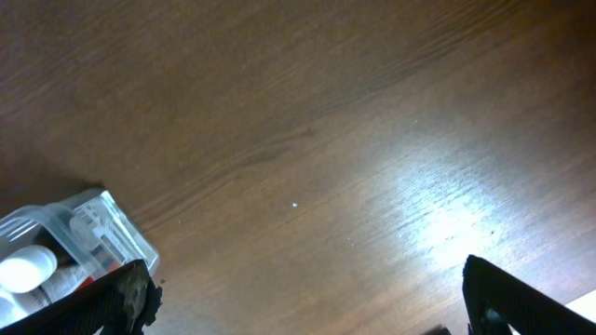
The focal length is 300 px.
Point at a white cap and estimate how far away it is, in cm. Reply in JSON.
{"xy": [28, 266], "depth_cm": 21.9}
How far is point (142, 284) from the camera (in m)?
0.083
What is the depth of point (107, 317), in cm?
7.1
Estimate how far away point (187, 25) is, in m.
0.294
